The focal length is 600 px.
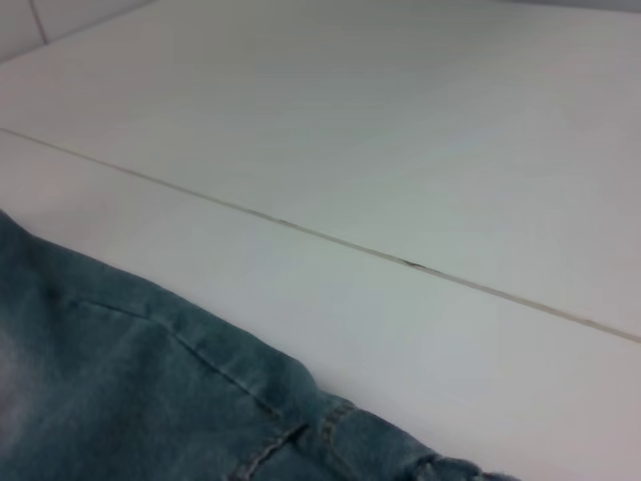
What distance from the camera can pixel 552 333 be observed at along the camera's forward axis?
1.182 ft

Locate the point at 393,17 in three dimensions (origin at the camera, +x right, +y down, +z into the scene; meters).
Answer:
(0.095, -0.322, 0.875)

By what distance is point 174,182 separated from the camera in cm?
54.8

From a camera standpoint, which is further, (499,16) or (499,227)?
(499,16)

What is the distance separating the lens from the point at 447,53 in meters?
0.744

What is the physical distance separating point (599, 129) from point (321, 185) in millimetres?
259

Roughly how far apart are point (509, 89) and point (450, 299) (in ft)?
1.105

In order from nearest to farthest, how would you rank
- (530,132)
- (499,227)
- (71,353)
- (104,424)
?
(104,424), (71,353), (499,227), (530,132)

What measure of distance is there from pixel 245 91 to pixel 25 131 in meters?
0.243

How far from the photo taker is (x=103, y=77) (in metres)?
0.782

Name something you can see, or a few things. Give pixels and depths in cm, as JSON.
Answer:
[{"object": "shorts", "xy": [130, 400], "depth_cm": 32.5}]

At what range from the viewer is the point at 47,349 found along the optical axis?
0.379m

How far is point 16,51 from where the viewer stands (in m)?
0.856

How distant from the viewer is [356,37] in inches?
32.35

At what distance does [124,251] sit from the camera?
46.9 cm

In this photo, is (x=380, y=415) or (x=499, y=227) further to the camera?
(x=499, y=227)

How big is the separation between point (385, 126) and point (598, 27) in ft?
1.186

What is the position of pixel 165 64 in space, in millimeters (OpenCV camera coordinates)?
(-211, -232, 800)
